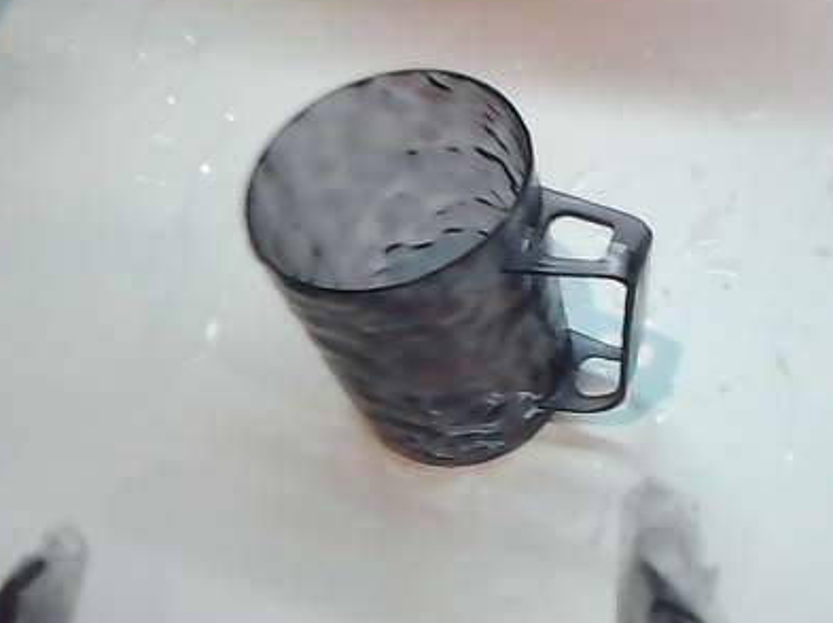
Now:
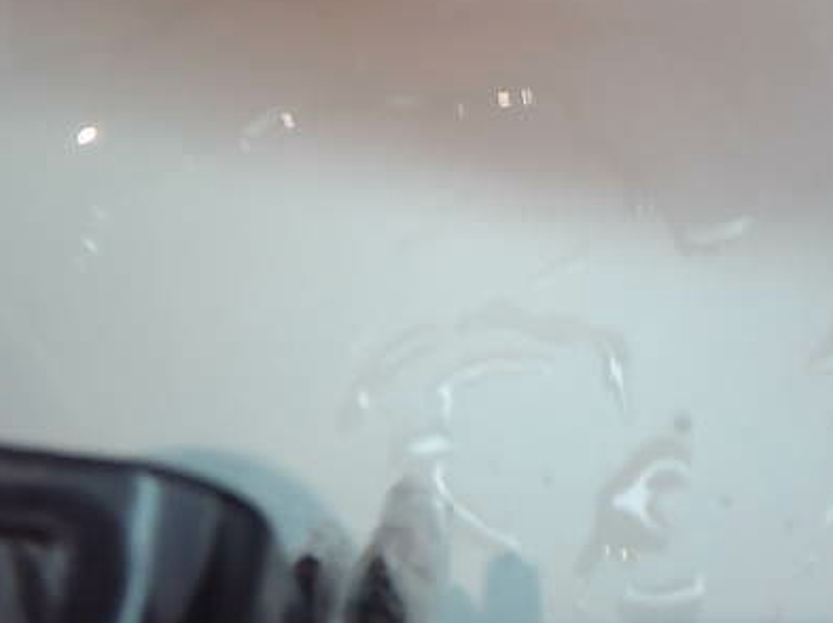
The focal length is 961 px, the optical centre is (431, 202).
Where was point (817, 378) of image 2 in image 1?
[798, 175]
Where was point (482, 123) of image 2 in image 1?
[617, 68]
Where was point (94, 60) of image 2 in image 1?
[378, 43]
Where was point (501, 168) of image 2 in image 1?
[630, 90]
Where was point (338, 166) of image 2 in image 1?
[537, 92]
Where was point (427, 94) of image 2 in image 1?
[583, 54]
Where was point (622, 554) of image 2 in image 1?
[703, 249]
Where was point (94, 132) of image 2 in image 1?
hidden
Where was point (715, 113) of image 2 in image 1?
[747, 59]
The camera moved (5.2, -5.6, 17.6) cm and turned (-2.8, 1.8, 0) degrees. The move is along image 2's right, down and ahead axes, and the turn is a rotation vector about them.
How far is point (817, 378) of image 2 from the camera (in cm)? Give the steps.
In image 1: (798, 175)
Lens distortion: small
Without the rotation = (798, 175) rotated by (2.8, -1.8, 0) degrees = (765, 128)
Parallax in y = 128 - 378 = -250 px
Pixels from centre = 128 - 202 = -74 px
Depth = (focal length * move down - pixels from centre * move ahead) / parallax = (961 * (-5.6) - (-74) * 17.6) / (-250) = (-5381.6 - (-1302.4)) / (-250) = -4079.2 / (-250) = 16.3 cm
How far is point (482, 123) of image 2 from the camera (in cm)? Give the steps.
In image 1: (617, 68)
Lens distortion: small
Without the rotation = (617, 68) rotated by (2.8, -1.8, 0) degrees = (587, 21)
Parallax in x = 587 - 482 = 105 px
Pixels from centre = 587 - 431 = 156 px
Depth = (focal length * move right - pixels from centre * move ahead) / parallax = (961 * 5.2 - 156 * 17.6) / 105 = (4997.2 - 2745.6) / 105 = 2251.6 / 105 = 21.4 cm
